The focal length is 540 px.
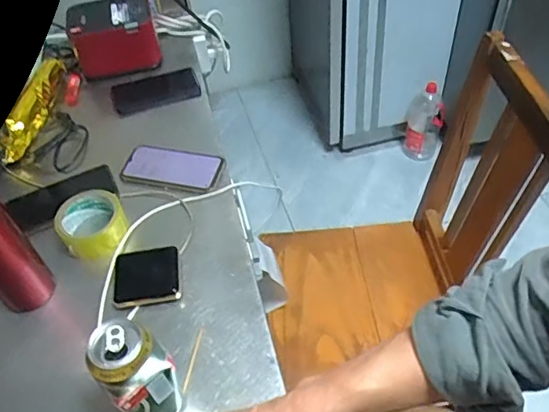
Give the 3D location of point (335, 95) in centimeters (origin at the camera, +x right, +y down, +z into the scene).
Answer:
(21.3, -38.3, 188.3)

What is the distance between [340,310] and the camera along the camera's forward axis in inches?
42.81

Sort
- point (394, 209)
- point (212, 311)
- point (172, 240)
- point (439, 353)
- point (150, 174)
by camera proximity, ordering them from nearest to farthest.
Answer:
point (439, 353)
point (212, 311)
point (172, 240)
point (150, 174)
point (394, 209)

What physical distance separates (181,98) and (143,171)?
0.204 m

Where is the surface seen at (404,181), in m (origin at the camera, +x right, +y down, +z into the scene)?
(0.472, -0.090, 1.965)

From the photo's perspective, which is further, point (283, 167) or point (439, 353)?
point (283, 167)

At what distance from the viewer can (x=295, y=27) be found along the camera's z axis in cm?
222.1

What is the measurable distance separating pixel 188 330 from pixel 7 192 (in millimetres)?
452

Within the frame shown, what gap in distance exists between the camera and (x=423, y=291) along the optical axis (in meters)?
1.081

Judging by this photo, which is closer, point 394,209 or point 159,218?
point 159,218

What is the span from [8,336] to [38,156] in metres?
0.335

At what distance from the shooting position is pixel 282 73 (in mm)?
2393

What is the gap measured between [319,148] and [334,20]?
50.6cm

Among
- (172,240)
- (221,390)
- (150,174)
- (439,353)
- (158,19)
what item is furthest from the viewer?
(158,19)

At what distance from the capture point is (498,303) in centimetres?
38.5

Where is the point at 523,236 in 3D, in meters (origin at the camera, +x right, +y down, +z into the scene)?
(0.364, 0.044, 0.793)

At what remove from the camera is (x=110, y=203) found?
84.7 centimetres

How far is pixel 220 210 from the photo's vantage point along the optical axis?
84.1cm

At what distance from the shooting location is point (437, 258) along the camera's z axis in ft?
3.542

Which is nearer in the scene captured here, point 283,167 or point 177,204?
point 177,204

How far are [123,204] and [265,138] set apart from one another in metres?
1.331

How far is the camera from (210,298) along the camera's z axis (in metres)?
0.750

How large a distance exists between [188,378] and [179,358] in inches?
1.11
